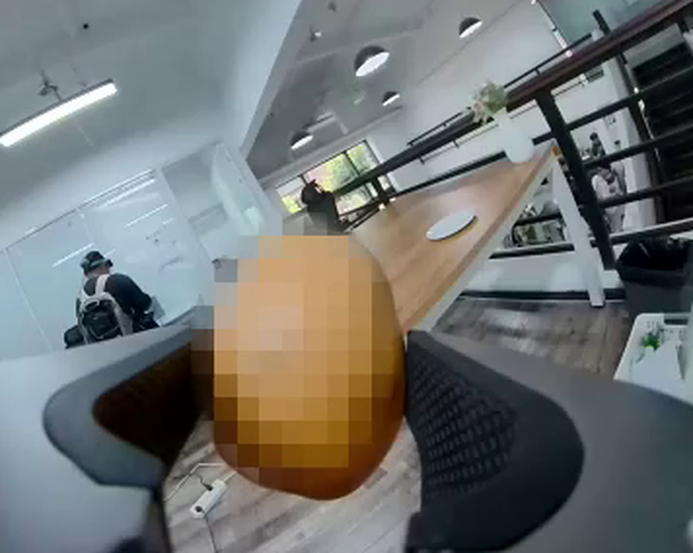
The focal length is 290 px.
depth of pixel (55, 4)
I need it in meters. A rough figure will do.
1.01 meters

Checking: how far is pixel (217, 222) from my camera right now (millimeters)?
3683 millimeters

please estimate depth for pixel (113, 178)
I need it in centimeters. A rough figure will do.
282 centimeters

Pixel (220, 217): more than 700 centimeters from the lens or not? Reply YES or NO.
NO

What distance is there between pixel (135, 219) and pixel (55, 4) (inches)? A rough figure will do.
99 inches

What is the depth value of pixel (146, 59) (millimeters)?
2184 millimeters

